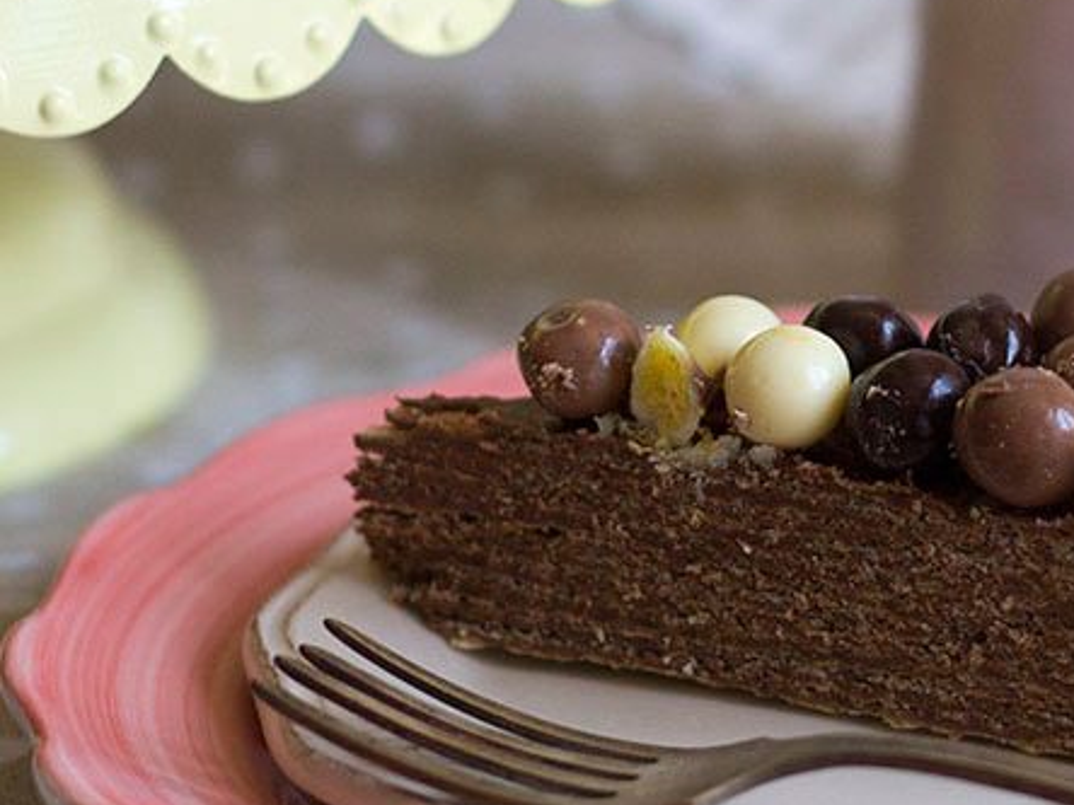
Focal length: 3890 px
Query: Tell me the distance between the camera and the fork tines. Give it in inches. Just the number.
Result: 15.6
Query: How far away from the viewer does the chocolate ball located at [1026, 438] sit? Give it in inches. Just the number.
Result: 15.4
